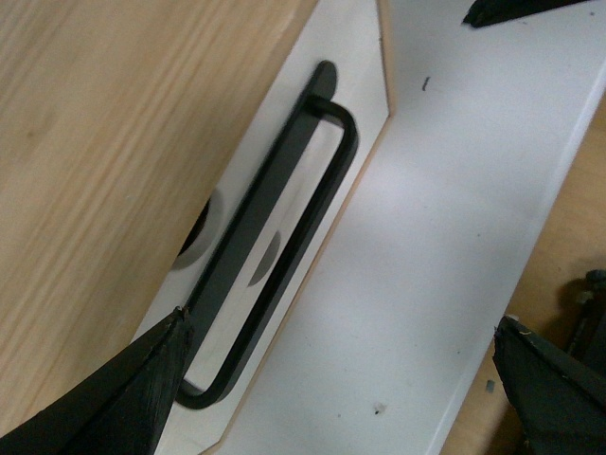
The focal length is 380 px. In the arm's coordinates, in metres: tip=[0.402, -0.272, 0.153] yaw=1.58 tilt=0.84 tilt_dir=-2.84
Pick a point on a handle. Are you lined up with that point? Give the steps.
Handle: at (309, 223)
Spot straight below the gripper: (394, 331)
Offset right in the image ≈ -0.027 m
Offset up in the image ≈ 0.045 m
Image right, in the arm's axes = (cos(yaw), sin(yaw)) = (cos(1.58), sin(1.58)) = (-0.009, 1.000)
Image up, in the arm's axes = (-sin(yaw), cos(yaw)) = (-1.000, -0.009)
Move = offset right · image right + offset up · image up = -0.027 · (-0.009, 1.000) + 0.045 · (-1.000, -0.009) = (-0.045, -0.027) m
Goal = tip + move = (0.402, -0.272) + (-0.045, -0.027) = (0.357, -0.299) m
Distance to move = √((-0.045)² + (-0.027)²) = 0.052 m
Lined up (within 0.02 m)? 0.052 ≥ 0.02, so no
